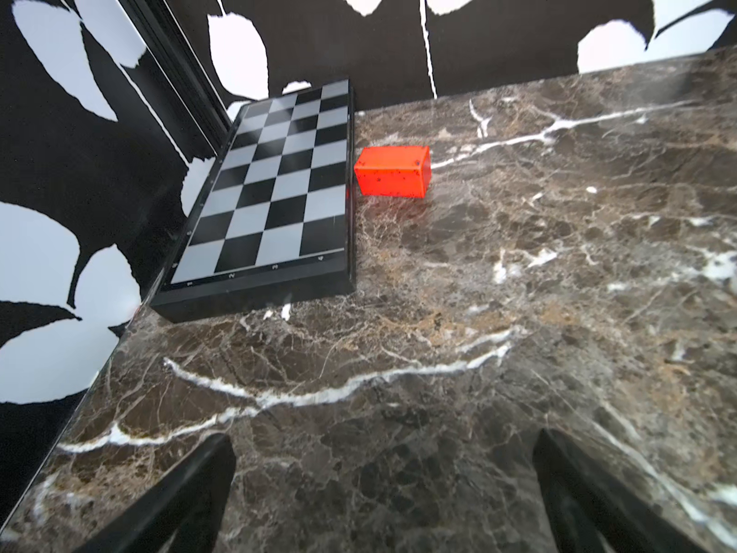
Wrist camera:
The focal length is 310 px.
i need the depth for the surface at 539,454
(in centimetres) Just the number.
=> 9.4
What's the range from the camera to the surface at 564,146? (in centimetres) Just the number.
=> 25.2
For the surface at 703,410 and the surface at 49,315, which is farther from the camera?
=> surface at 49,315
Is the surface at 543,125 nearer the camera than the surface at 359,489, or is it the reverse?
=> surface at 359,489
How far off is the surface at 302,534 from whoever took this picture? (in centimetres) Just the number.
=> 14.6
